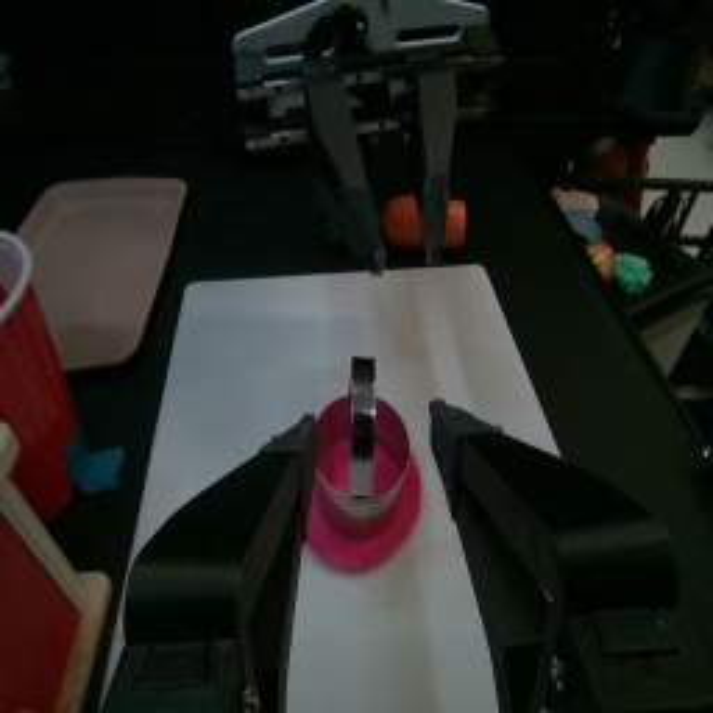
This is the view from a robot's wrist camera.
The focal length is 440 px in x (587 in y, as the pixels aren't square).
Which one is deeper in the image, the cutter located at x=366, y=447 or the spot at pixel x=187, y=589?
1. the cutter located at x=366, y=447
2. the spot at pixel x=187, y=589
1.

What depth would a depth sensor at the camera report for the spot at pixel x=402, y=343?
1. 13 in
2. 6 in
1.

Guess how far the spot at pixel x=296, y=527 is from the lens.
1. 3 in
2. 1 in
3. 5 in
3.

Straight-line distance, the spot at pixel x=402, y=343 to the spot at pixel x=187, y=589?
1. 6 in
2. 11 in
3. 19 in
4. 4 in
2.

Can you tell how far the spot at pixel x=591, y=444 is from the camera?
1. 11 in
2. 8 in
1.

